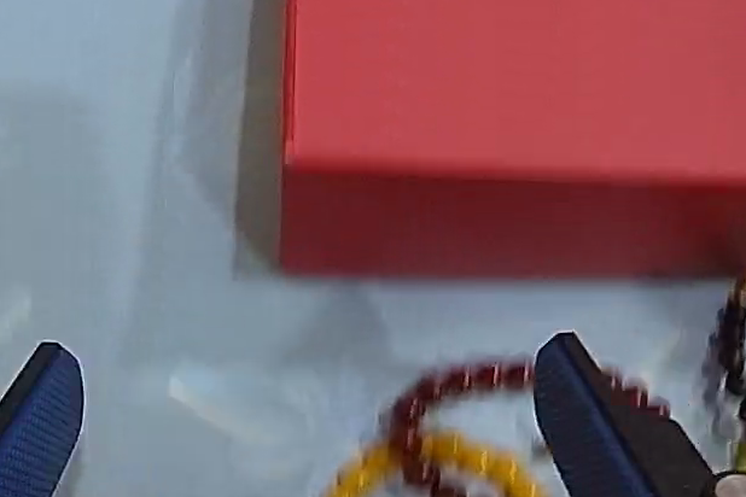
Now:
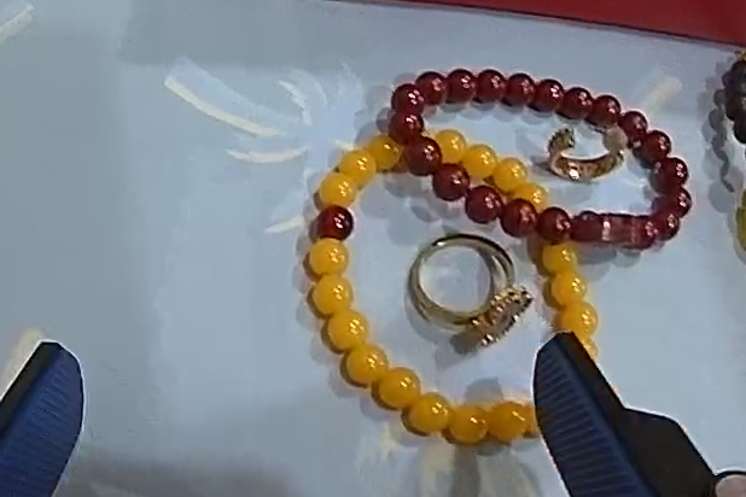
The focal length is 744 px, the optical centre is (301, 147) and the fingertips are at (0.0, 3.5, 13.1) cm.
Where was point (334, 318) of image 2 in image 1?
out of view
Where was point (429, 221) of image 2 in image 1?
out of view
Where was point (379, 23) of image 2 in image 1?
[378, 308]
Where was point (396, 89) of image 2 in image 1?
[395, 401]
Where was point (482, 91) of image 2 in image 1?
[480, 384]
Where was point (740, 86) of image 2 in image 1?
[735, 334]
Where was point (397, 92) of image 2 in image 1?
[396, 404]
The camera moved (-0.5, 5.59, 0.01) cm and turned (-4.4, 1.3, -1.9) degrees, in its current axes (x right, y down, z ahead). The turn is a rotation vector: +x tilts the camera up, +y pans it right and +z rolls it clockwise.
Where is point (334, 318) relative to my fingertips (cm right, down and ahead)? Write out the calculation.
In image 1: out of view, so can't triangulate
Estimated depth ≈ 13.5 cm
Right of the camera = (x − centre x) × depth / focal length = (334 − 301) × 13.5 / 744 = 0.6 cm
Down from the camera = (y − centre y) × depth / focal length = (318 − 147) × 13.5 / 744 = 3.1 cm
Offset = (right, down, depth) − fingertips = (0.6, 3.1, 13.5) − (0.0, 3.5, 13.1) = (0.6, -0.4, 0.4) cm
If I closed now, would that point be between the fingertips? maybe
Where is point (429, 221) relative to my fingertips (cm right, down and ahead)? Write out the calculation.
In image 1: out of view, so can't triangulate
Estimated depth ≈ 15.2 cm
Right of the camera = (x − centre x) × depth / focal length = (429 − 301) × 15.2 / 744 = 2.6 cm
Down from the camera = (y − centre y) × depth / focal length = (221 − 147) × 15.2 / 744 = 1.5 cm
Offset = (right, down, depth) − fingertips = (2.6, 1.5, 15.2) − (0.0, 3.5, 13.1) = (2.6, -2.0, 2.1) cm
If I closed now, would that point be between the fingertips? no
